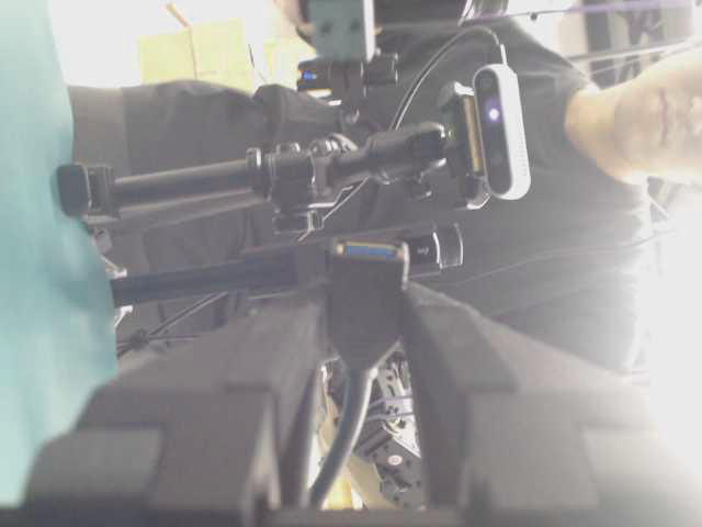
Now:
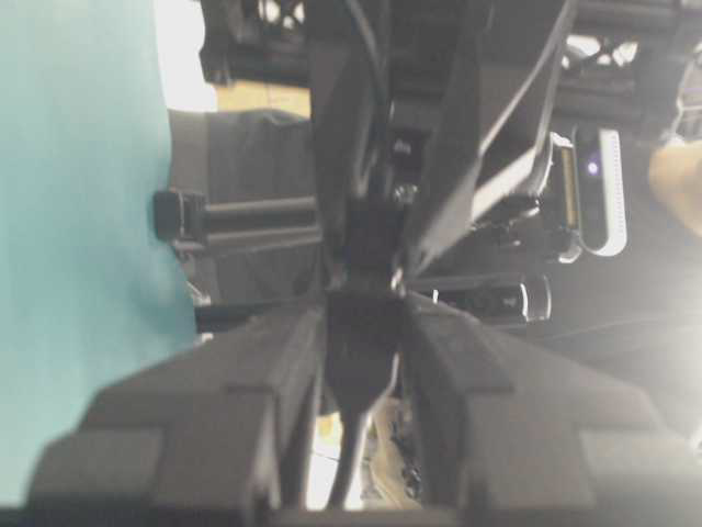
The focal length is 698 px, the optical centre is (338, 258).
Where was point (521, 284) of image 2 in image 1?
[433, 233]
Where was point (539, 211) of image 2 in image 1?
[446, 160]
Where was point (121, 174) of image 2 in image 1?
[19, 150]
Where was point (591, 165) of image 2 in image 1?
[492, 111]
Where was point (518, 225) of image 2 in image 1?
[428, 176]
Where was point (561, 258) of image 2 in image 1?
[469, 205]
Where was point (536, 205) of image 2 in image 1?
[444, 155]
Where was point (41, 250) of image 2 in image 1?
out of view
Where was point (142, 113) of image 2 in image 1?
[38, 87]
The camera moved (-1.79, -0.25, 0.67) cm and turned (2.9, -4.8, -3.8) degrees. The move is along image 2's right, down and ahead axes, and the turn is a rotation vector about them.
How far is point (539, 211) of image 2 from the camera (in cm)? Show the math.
Same point in image 1: (446, 160)
Lens distortion: small
Corrected for the turn = (446, 160) rotated by (-2.9, 4.8, 3.8) degrees = (511, 204)
Disparity in x = 511 - 539 = -28 px
Pixels from centre = 511 - 338 = 173 px
Depth = (focal length * move right - pixels from centre * move ahead) / disparity = (698 * (-1.79) - 173 * 0.67) / (-28) = (-1249.42 - 115.91) / (-28) = -1365.33 / (-28) = 48.8 cm
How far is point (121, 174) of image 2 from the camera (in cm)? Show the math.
Same point in image 1: (19, 150)
Lens distortion: small
Corrected for the turn = (19, 150) rotated by (-2.9, 4.8, 3.8) degrees = (95, 171)
Disparity in x = 95 - 121 = -26 px
Pixels from centre = 95 - 338 = -243 px
Depth = (focal length * move right - pixels from centre * move ahead) / disparity = (698 * (-1.79) - (-243) * 0.67) / (-26) = (-1249.42 - (-162.81)) / (-26) = -1086.61 / (-26) = 41.8 cm
